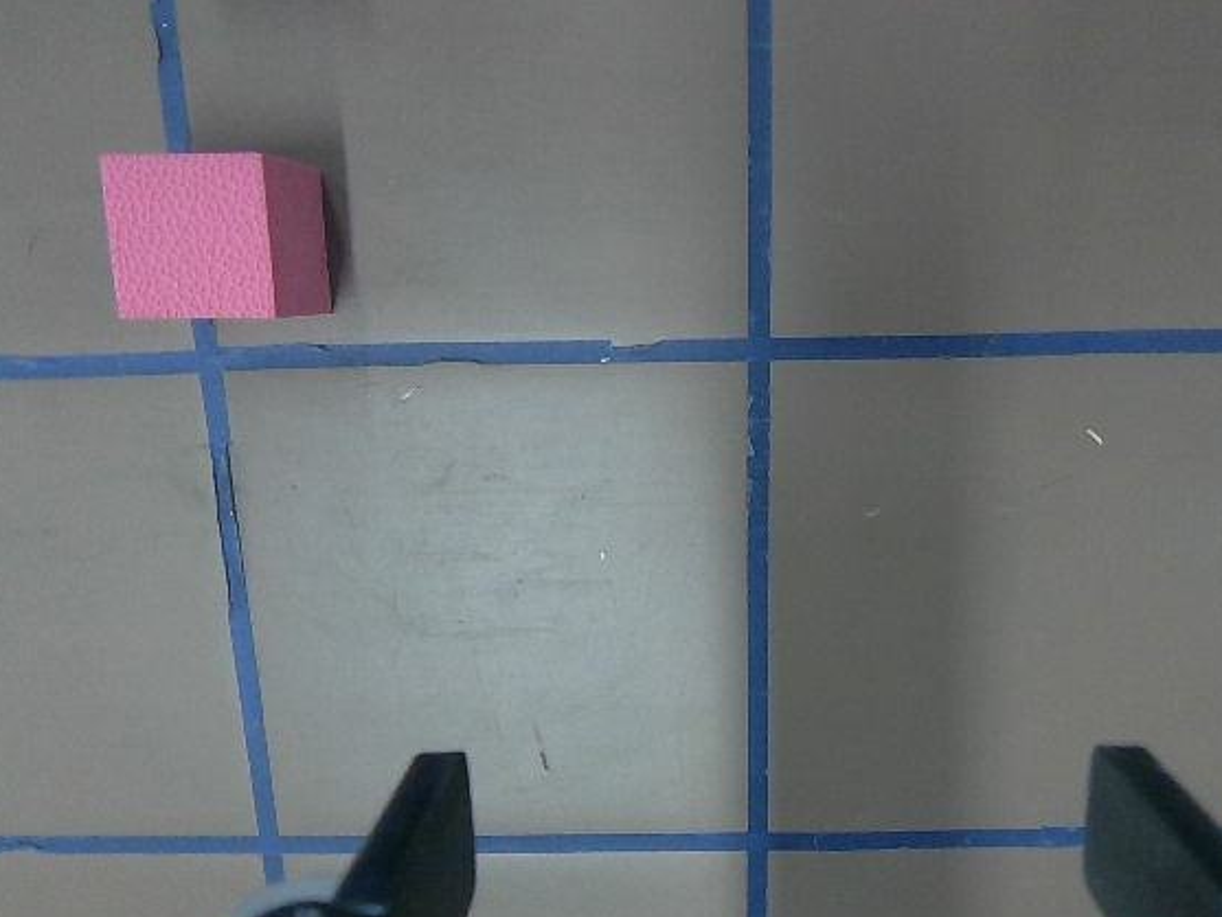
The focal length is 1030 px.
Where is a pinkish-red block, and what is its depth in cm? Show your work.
Location: (216, 235)
Opposite edges: (216, 154), (216, 317)
Size in pixels = 317 − 154 = 163 px
Physical size ≈ 5.8 cm
Distance = focal length × physical size ÷ size in pixels = 1030 × 5.8 ÷ 163 = 36.7 cm
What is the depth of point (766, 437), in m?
0.452
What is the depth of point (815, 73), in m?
0.415
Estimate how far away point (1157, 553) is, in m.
0.463
